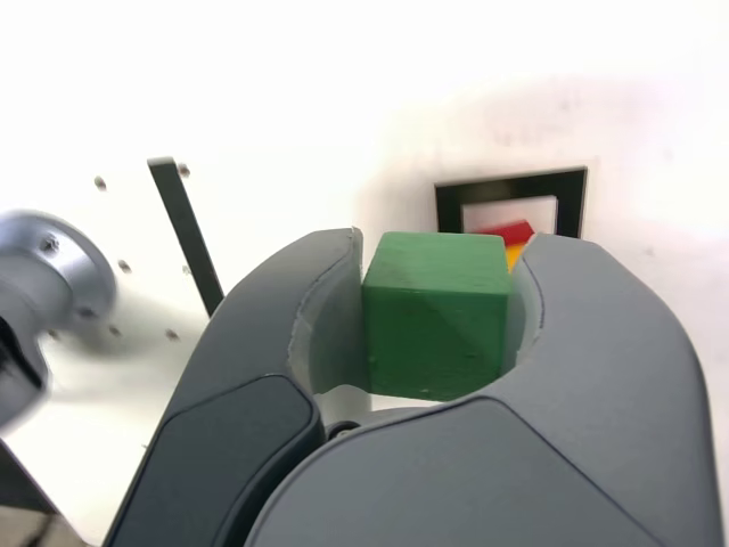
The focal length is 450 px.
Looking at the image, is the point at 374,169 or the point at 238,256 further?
the point at 238,256

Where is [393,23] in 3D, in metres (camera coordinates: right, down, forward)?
(0.018, -0.142, 0.249)

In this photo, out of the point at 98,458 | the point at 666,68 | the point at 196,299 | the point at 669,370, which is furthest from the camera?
the point at 98,458

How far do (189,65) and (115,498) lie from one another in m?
0.495

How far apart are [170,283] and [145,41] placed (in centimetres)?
17.2

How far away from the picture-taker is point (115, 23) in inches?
10.24

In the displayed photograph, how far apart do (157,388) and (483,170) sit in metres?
0.344

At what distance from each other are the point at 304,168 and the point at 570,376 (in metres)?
0.255

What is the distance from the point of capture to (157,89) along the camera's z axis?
277 millimetres

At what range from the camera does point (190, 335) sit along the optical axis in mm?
377

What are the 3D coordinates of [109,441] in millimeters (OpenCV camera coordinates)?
(-262, 175, 460)

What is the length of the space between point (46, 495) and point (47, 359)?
234 mm

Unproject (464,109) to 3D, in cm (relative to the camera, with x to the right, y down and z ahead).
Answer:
(6.3, -10.0, 27.0)

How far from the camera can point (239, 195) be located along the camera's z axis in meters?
0.309

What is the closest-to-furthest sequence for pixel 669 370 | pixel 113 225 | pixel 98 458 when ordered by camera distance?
pixel 669 370, pixel 113 225, pixel 98 458

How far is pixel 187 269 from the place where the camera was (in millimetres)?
344

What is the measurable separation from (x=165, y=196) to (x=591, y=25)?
0.287 m

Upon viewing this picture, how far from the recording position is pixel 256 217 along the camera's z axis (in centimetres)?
31.6

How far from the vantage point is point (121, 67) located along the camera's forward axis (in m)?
0.272

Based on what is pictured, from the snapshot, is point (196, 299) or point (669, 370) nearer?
point (669, 370)

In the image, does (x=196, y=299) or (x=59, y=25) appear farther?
(x=196, y=299)

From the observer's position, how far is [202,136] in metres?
0.290

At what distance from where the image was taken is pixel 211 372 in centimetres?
7.8
